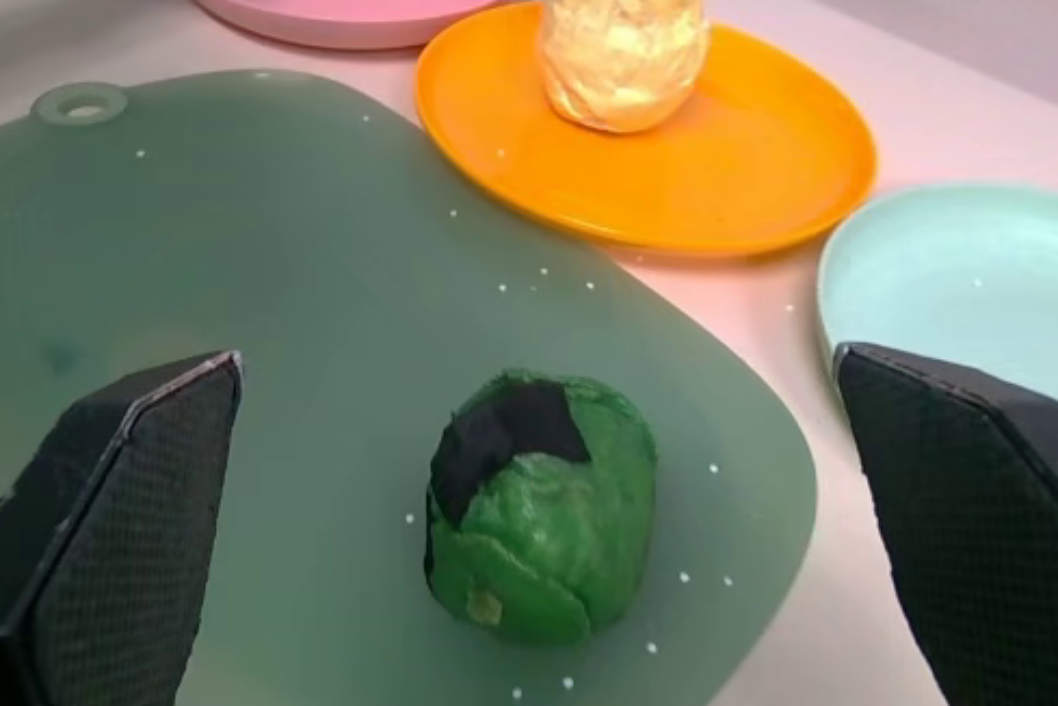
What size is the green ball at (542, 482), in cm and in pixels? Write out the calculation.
True size ≈ 5.8 cm
Edges: (523, 641), (556, 379)
Size in the image = √((556 − 523)² + (641 − 379)²) = 264 px
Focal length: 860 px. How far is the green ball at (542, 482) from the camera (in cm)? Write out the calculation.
Distance = focal length × true size / size in the image = 860 × 5.8 / 264 = 18.9 cm
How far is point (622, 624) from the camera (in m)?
0.209
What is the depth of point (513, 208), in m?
0.312
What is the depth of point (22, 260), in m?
0.283
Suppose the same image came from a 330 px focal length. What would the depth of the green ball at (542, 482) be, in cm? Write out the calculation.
Distance = focal length × true size / size in the image = 330 × 5.8 / 264 = 7.2 cm
